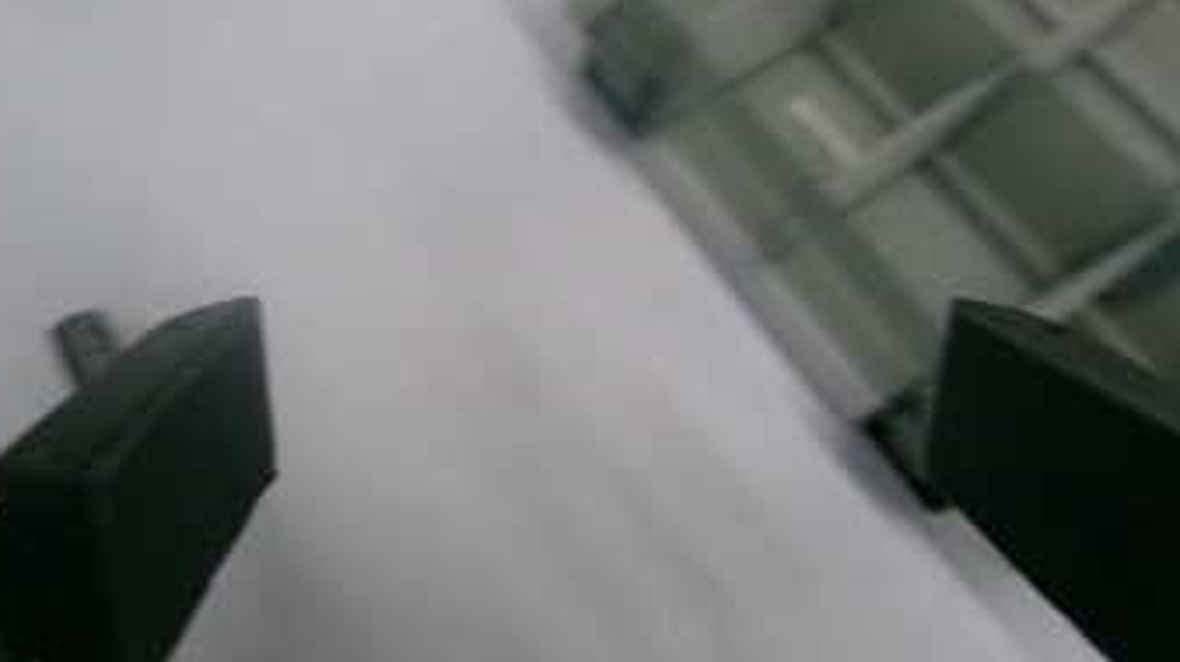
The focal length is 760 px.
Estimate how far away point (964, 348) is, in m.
0.09
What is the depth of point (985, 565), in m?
0.18
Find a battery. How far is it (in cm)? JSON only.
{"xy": [85, 341], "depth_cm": 18.1}
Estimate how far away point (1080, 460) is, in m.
0.07
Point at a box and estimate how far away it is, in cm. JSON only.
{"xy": [971, 106], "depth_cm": 18.3}
